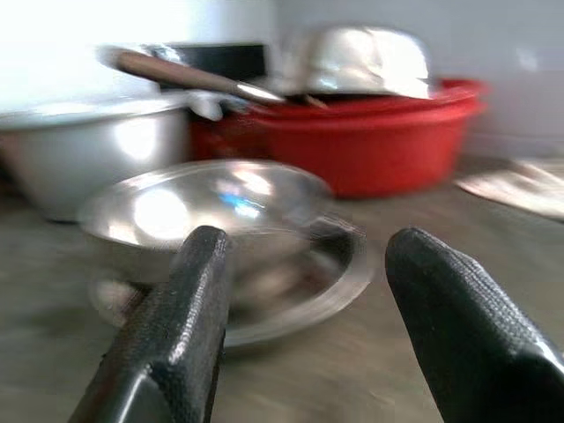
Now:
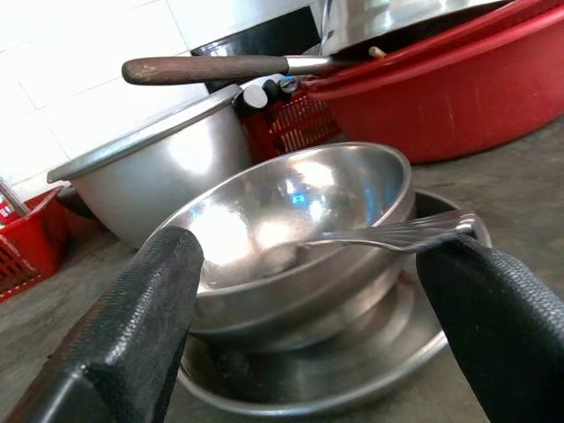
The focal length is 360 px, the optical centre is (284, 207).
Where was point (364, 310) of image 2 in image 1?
[276, 284]
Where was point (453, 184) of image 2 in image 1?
[350, 218]
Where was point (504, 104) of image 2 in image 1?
[395, 167]
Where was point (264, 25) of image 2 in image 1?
[221, 49]
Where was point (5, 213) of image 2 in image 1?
out of view
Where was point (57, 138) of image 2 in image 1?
out of view
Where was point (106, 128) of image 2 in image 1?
[30, 91]
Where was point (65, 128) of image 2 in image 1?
out of view
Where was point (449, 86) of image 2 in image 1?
[362, 144]
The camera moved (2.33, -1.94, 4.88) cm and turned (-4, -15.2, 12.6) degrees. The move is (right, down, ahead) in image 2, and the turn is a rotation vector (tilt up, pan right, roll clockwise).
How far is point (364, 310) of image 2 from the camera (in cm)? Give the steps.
Same point in image 1: (276, 284)
Lens distortion: small
Without the rotation = (276, 284) rotated by (4, 15.2, -12.6) degrees = (387, 250)
Parallax in y = 250 - 310 = -60 px
Pixels from centre = 250 - 207 = 43 px
Depth = (focal length * move down - pixels from centre * move ahead) / parallax = (360 * (-1.94) - 43 * 4.88) / (-60) = (-698.4 - 209.84) / (-60) = -908.24 / (-60) = 15.1 cm
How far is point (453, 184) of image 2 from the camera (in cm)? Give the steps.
Same point in image 1: (350, 218)
Lens distortion: small
Without the rotation = (350, 218) rotated by (4, 15.2, -12.6) degrees = (454, 166)
Parallax in y = 166 - 184 = -18 px
Pixels from centre = 166 - 207 = -41 px
Depth = (focal length * move down - pixels from centre * move ahead) / parallax = (360 * (-1.94) - (-41) * 4.88) / (-18) = (-698.4 - (-200.08)) / (-18) = -498.32 / (-18) = 27.7 cm
